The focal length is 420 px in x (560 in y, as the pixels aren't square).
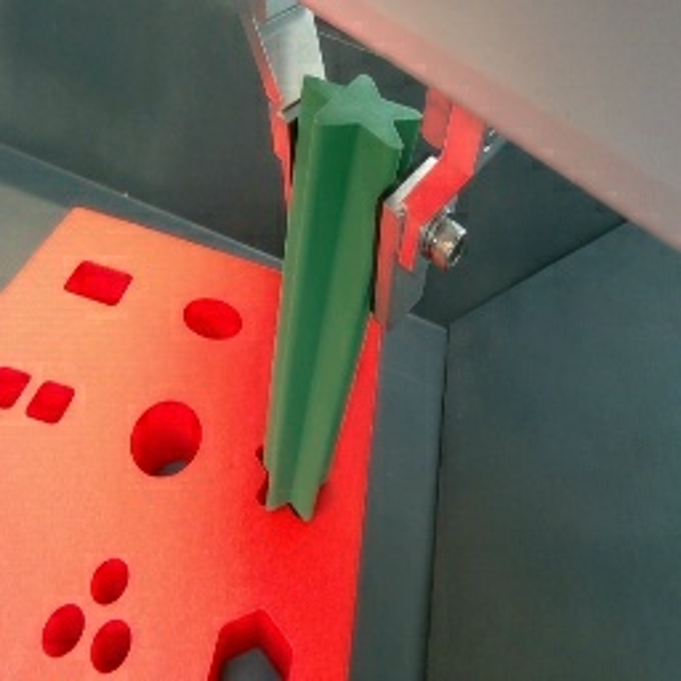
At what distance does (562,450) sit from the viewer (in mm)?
241

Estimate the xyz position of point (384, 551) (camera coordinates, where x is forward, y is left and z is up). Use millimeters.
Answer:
(261, -33, -100)

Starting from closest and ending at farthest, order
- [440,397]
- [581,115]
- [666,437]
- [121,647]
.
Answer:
[581,115]
[121,647]
[666,437]
[440,397]

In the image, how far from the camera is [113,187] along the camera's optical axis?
0.39 metres

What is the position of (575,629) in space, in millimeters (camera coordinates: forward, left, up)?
(191, -113, -101)

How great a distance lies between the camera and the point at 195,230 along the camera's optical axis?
1.258 ft

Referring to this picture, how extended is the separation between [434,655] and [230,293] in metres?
0.21

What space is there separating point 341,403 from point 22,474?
0.16 metres

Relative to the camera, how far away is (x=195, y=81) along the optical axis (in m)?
0.34

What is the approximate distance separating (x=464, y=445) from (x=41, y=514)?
0.25 metres

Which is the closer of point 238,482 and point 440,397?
point 238,482

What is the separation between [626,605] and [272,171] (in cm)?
31.6

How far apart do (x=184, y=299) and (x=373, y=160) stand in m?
0.19

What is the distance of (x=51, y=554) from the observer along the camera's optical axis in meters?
0.18

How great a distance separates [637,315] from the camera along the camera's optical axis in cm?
25.4

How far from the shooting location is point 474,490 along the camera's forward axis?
267 mm

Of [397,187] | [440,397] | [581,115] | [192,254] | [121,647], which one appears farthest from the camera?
[440,397]

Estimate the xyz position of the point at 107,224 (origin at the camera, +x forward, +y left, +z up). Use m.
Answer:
(0.291, 0.159, 0.061)

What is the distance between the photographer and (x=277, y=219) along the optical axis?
0.37 meters

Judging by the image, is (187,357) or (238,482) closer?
(238,482)

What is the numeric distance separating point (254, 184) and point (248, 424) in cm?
18.8

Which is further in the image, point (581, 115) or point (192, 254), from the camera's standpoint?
point (192, 254)

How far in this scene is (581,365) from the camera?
10.32 inches
